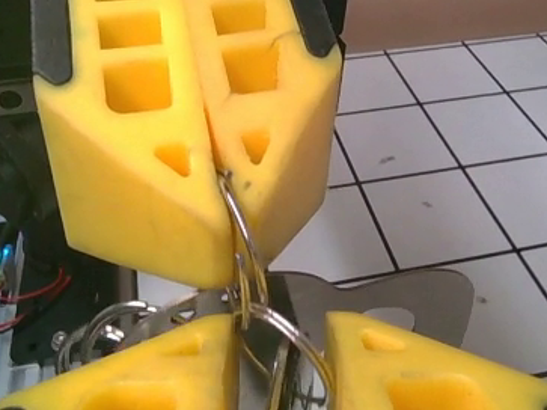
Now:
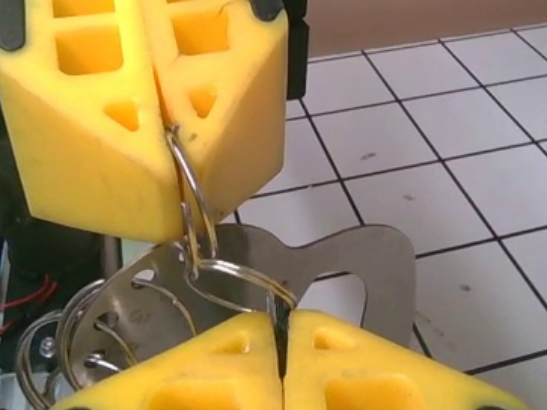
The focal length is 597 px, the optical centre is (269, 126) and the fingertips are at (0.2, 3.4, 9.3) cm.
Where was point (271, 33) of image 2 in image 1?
[325, 71]
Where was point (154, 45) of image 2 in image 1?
[204, 82]
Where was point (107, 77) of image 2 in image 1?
[157, 116]
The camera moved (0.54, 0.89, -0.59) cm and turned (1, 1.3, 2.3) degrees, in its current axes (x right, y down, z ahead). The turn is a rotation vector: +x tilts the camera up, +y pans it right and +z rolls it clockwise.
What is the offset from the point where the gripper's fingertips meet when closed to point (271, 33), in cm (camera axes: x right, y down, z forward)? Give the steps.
Same point in image 1: (325, 71)
Lens distortion: small
With the camera's turn undone = (325, 71) rotated by (-1, -1.3, -2.3) degrees = (309, 80)
Disparity in y = 80 − 33 = 47 px
Pixels from centre = 80 − 126 = -46 px
Depth = (focal length × move down − pixels from centre × move ahead) ÷ disparity = (597 × 0.89 − (-46) × (-0.59)) ÷ 47 = (531.33 − 27.14) ÷ 47 = 504.19 ÷ 47 = 10.7 cm
Right of the camera = (x − centre x) × depth ÷ focal length = (271 − 269) × 10.7 ÷ 597 = 0.0 cm
Down from the camera = (y − centre y) × depth ÷ focal length = (33 − 126) × 10.7 ÷ 597 = -1.7 cm
From the fingertips = (right, down, depth) − fingertips = (0.0, -1.7, 10.7) − (0.2, 3.4, 9.3) = (-0.2, -5.1, 1.4) cm
Between the fingers? no
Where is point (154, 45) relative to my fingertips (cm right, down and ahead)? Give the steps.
Same point in image 1: (204, 82)
Lens distortion: small
With the camera's turn undone = (204, 82) rotated by (-1, -1.3, -2.3) degrees = (189, 95)
Disparity in y = 95 − 45 = 50 px
Pixels from centre = 95 − 126 = -31 px
Depth = (focal length × move down − pixels from centre × move ahead) ÷ disparity = (597 × 0.89 − (-31) × (-0.59)) ÷ 50 = (531.33 − 18.29) ÷ 50 = 513.04 ÷ 50 = 10.3 cm
Right of the camera = (x − centre x) × depth ÷ focal length = (154 − 269) × 10.3 ÷ 597 = -2.0 cm
Down from the camera = (y − centre y) × depth ÷ focal length = (45 − 126) × 10.3 ÷ 597 = -1.4 cm
From the fingertips = (right, down, depth) − fingertips = (-2.0, -1.4, 10.3) − (0.2, 3.4, 9.3) = (-2.2, -4.8, 1.0) cm
Between the fingers? no
